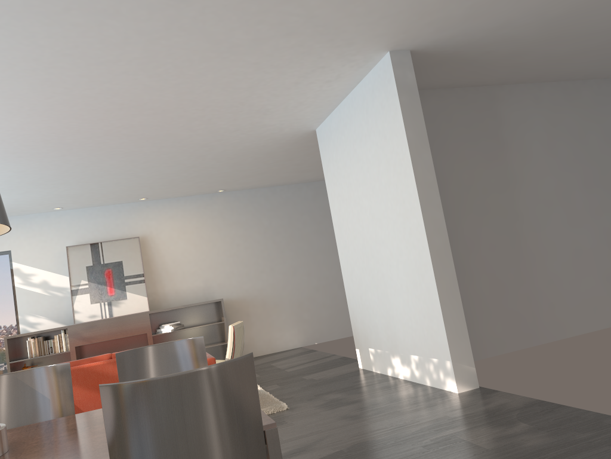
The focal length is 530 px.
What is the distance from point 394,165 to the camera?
16.9 feet

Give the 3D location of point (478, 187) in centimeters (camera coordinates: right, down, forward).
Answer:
(204, -44, 622)

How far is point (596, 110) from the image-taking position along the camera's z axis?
694 cm

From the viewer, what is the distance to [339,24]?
4248 mm

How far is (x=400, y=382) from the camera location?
17.9 feet

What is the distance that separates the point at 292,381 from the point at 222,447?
5180mm

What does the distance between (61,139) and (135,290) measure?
3951 mm

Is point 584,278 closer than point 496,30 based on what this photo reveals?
No

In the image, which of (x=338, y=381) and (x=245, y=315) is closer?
(x=338, y=381)

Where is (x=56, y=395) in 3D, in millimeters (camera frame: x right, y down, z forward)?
(-1306, 894, 2780)

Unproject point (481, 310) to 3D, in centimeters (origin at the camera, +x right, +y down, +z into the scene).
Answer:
(199, 97, 597)

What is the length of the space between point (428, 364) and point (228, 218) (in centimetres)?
587

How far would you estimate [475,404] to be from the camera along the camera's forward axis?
4.16 metres

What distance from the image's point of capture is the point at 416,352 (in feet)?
17.1

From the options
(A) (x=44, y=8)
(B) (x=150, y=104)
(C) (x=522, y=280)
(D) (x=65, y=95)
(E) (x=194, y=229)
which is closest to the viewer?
(A) (x=44, y=8)

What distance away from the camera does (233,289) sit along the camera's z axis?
9.89 meters

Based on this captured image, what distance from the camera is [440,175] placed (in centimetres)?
610

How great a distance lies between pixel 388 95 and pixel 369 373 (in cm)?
320

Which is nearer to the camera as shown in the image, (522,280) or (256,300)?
(522,280)

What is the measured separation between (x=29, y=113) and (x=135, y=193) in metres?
4.10

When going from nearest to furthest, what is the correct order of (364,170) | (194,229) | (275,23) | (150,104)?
1. (275,23)
2. (150,104)
3. (364,170)
4. (194,229)

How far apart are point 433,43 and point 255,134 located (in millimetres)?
2669

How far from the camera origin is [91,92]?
4707 millimetres
